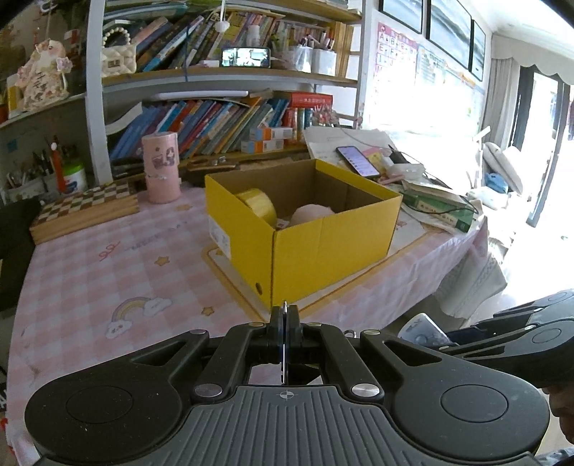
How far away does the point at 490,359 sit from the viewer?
0.096 meters

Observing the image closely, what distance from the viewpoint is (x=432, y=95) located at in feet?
5.431

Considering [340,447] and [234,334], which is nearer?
[340,447]

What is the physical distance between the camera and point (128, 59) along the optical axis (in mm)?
465

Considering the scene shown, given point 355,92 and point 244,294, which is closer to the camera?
point 244,294

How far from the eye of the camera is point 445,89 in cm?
173.0

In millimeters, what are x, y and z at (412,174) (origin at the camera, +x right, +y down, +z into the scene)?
(391, -229, 762)

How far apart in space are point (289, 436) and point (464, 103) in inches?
122.98

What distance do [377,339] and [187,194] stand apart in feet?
2.116

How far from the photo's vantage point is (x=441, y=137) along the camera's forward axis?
1.849 metres

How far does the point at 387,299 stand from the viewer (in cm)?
43.6

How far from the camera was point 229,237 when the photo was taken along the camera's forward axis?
385 mm

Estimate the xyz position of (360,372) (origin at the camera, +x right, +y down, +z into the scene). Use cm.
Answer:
(1.9, 3.4, 6.5)

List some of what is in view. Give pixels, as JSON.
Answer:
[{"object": "yellow tape roll", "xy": [257, 206]}]

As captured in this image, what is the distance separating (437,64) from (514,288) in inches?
70.69

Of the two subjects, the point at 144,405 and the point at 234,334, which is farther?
the point at 234,334

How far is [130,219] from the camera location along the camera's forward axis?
516 mm

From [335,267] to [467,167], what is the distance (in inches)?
93.77
